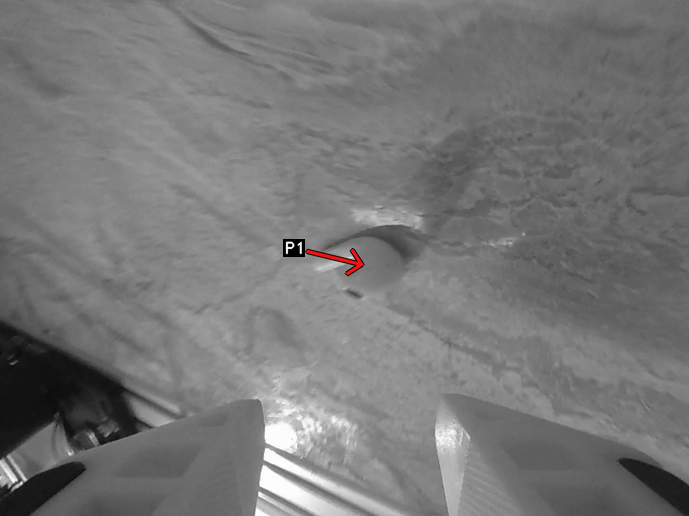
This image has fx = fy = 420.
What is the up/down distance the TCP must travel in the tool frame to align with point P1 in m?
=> up by 0.017
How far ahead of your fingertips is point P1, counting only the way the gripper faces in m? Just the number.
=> 0.042
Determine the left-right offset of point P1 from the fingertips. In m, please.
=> right by 0.004
